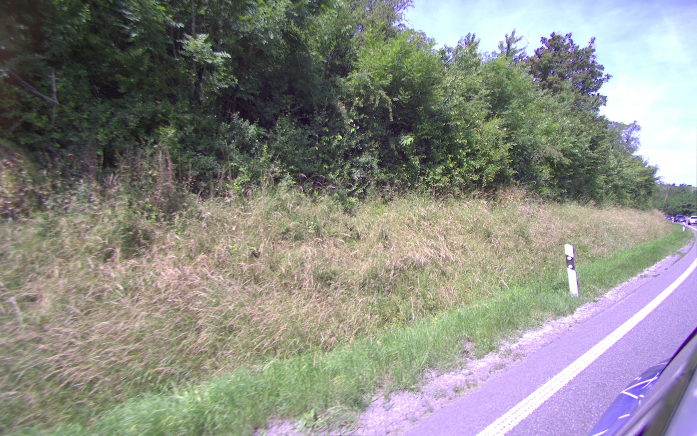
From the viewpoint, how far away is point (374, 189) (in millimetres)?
9419

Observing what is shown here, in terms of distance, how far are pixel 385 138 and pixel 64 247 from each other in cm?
824

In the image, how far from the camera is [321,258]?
6.12 metres

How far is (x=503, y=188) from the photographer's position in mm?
14278

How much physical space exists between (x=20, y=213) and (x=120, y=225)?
138cm

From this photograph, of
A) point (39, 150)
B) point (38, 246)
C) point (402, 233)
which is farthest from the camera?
point (402, 233)

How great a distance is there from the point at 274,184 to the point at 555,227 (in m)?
11.3

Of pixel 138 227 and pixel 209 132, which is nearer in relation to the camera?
pixel 138 227

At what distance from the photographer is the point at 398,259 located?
6.26 meters

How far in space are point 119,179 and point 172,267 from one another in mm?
1784

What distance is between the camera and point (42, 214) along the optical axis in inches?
184

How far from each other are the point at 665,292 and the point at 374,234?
580 cm

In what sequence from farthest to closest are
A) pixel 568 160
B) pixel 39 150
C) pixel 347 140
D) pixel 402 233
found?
pixel 568 160 → pixel 347 140 → pixel 402 233 → pixel 39 150

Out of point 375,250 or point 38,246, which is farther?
point 375,250

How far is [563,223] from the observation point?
14.1 meters

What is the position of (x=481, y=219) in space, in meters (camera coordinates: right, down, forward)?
(3.33, 0.13, 8.73)

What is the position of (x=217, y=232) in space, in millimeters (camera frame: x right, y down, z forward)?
(-2079, 292, 5914)

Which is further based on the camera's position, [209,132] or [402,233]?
[402,233]

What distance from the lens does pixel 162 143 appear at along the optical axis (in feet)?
20.1

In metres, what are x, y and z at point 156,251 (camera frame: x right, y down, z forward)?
(-2.57, 0.49, 4.94)

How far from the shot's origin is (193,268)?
15.7 ft

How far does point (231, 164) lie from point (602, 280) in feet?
27.2

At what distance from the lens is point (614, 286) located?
777cm
